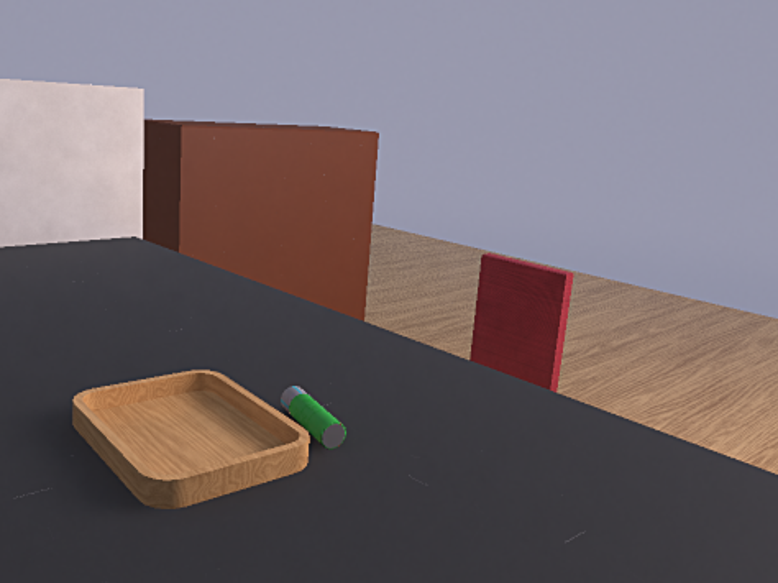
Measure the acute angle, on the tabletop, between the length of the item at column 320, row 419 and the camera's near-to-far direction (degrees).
33°
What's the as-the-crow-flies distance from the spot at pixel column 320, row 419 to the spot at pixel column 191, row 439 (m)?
0.08 metres
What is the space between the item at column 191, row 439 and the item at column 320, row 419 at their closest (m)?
0.01 metres
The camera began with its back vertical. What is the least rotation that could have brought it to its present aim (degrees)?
14°
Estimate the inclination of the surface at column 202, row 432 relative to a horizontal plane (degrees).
0°
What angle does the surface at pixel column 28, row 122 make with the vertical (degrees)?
0°
